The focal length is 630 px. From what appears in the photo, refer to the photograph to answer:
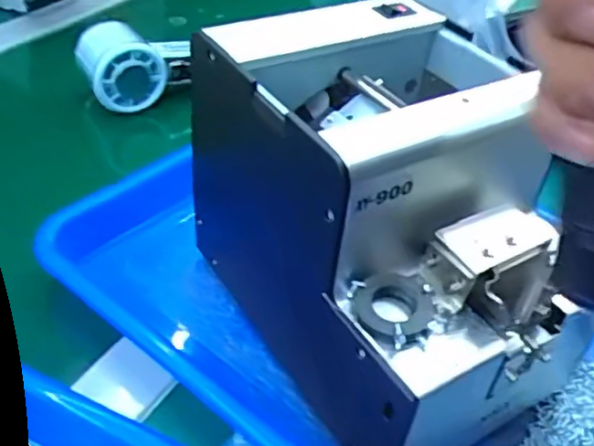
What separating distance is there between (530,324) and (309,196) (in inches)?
4.19

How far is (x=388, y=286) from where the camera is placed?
0.829 ft

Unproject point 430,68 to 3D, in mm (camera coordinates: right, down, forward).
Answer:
(69, -80, 327)

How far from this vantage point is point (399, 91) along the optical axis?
0.336 meters

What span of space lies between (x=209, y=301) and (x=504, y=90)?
7.47 inches

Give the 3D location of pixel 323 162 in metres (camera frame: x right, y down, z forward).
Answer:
(0.009, -0.021, 0.222)

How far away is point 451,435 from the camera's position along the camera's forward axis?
299mm

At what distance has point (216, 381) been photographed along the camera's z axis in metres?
0.309

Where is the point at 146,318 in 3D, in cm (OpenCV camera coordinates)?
(-7.8, 5.0, 32.9)

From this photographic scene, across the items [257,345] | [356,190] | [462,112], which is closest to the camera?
[356,190]

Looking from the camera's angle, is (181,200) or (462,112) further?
(181,200)

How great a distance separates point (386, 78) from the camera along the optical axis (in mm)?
324

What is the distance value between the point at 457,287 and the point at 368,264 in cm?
3.6

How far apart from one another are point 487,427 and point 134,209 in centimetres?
23.3

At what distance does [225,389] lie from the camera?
0.304 meters

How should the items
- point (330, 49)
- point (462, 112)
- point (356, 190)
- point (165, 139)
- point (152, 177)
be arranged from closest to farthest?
point (356, 190), point (462, 112), point (330, 49), point (152, 177), point (165, 139)

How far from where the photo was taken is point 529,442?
0.301 meters

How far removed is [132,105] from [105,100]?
0.022 m

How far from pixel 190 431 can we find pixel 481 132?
19.2 cm

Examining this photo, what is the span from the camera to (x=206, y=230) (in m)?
0.352

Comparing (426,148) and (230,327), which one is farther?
(230,327)

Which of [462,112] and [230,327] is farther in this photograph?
[230,327]

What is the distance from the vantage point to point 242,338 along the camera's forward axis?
0.333 m
